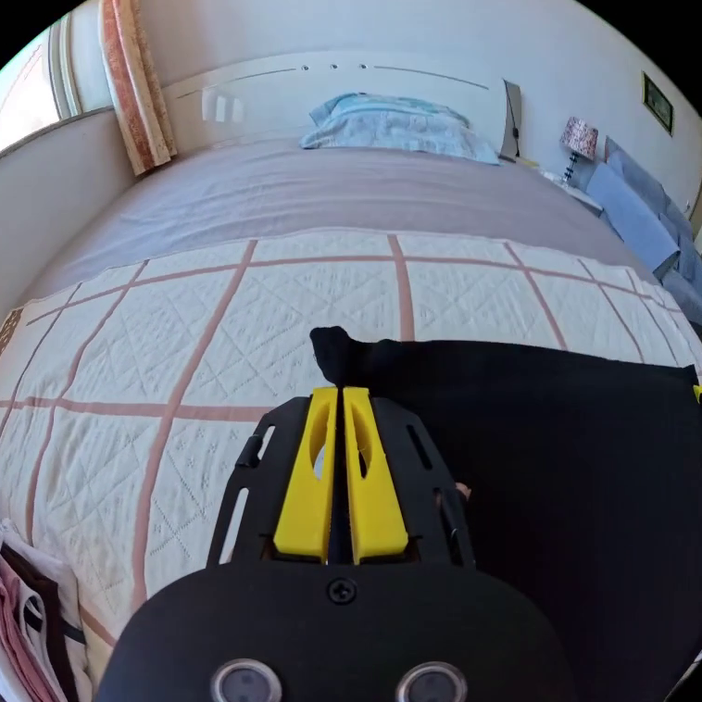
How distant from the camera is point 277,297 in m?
0.25

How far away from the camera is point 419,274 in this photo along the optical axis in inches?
10.87

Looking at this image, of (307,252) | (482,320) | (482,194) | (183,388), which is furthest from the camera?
(482,194)

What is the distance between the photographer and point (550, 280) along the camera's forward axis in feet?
0.99

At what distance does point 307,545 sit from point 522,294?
326 mm

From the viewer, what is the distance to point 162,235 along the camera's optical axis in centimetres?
39.1

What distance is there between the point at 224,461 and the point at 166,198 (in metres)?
0.82

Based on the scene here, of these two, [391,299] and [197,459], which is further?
[391,299]

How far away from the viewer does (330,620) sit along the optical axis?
0.03m

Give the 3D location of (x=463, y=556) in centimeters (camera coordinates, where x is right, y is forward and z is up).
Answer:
(3.1, 5.0, -5.1)

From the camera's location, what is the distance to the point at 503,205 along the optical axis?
49.7 centimetres

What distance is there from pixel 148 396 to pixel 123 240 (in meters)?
0.52

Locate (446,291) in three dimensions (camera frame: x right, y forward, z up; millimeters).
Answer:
(99, 260, 63)

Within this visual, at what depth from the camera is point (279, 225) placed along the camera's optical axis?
36.1 centimetres

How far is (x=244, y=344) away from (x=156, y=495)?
137mm

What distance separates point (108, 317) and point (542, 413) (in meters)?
0.48

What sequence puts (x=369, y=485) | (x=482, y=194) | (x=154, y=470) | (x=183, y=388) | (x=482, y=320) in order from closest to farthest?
(x=369, y=485) < (x=154, y=470) < (x=183, y=388) < (x=482, y=320) < (x=482, y=194)

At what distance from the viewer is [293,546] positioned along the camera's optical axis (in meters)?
0.05

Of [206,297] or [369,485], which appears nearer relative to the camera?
[369,485]

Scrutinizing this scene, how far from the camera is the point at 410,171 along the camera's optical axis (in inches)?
23.65

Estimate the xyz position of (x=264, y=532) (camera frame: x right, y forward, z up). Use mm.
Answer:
(-23, 55, -47)

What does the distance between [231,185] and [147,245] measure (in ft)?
0.97
